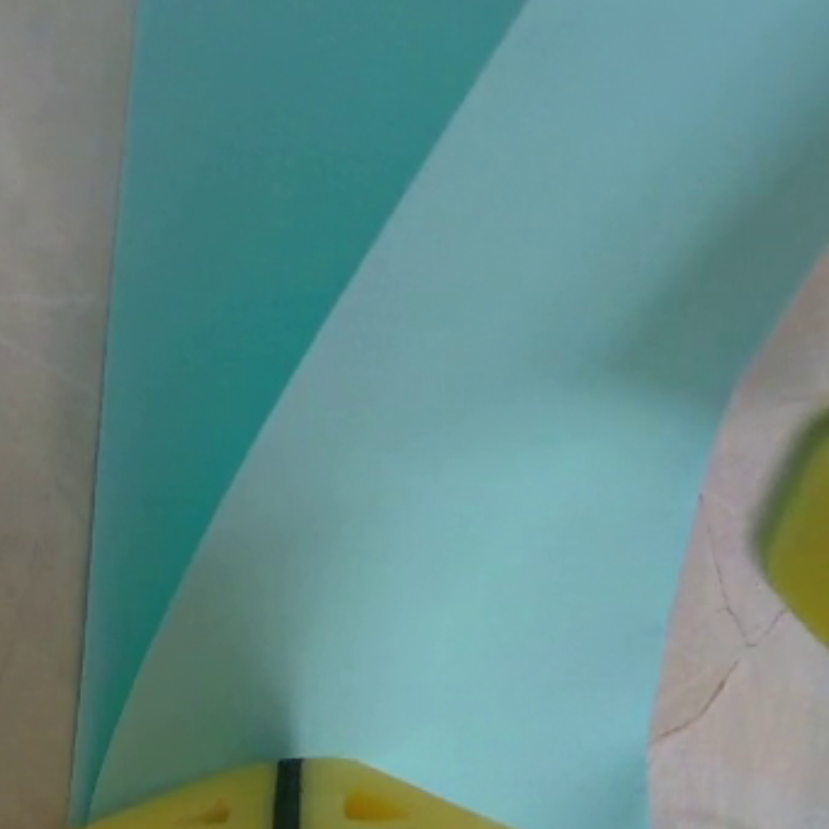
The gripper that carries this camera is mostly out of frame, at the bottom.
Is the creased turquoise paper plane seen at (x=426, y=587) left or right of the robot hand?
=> right
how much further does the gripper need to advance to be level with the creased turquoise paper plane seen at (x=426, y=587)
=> 0.008m
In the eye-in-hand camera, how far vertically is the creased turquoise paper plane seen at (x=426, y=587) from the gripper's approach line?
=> 0.021m up
